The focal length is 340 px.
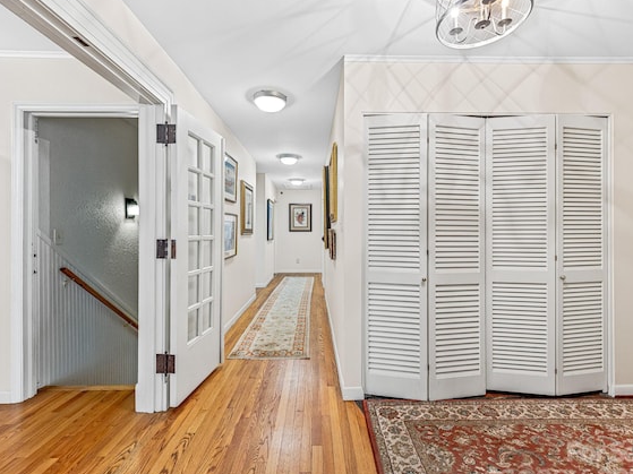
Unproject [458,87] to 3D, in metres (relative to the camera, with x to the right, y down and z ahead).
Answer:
(1.00, -1.05, 2.36)

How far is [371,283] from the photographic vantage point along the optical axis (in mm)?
2373

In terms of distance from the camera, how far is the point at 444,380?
2.30m

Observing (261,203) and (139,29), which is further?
(261,203)

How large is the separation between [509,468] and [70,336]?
10.4 feet

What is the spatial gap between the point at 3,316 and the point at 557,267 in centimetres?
376

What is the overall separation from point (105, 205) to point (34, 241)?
0.69 m

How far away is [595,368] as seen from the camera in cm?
237

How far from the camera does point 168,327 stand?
2255 mm

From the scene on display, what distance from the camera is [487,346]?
239 centimetres

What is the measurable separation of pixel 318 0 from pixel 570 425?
2811mm

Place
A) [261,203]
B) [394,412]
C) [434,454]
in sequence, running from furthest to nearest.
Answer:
[261,203] > [394,412] > [434,454]

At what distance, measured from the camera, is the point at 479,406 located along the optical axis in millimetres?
2198

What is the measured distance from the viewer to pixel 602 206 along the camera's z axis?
93.1 inches

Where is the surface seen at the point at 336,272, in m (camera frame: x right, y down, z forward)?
(0.19, 0.32, 3.07)

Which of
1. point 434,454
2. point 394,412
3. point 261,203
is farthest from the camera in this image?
point 261,203

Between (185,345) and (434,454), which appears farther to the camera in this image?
(185,345)

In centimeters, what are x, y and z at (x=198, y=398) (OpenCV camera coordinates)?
(-82, 114, 238)

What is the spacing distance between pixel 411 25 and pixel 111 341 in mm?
3394

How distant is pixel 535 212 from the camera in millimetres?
2327

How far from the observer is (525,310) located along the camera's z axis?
2343 millimetres

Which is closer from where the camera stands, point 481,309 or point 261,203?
point 481,309

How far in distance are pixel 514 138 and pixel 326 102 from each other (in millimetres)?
1668
